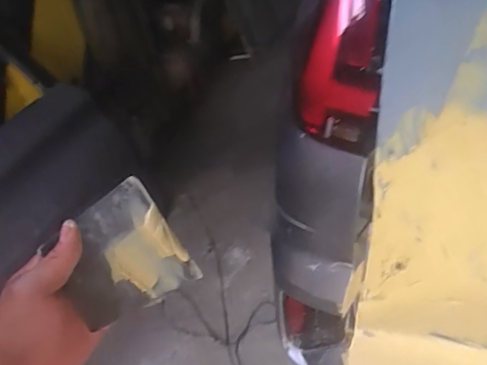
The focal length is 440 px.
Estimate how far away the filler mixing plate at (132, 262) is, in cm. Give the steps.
Edges: (62, 292), (167, 222)
Real span ~ 10.6 cm
Apparent span = sqrt((167 - 62)**2 + (292 - 222)**2) = 126 px
Distance from the camera = focal length * real span / apparent span = 440 * 10.6 / 126 = 37.0 cm
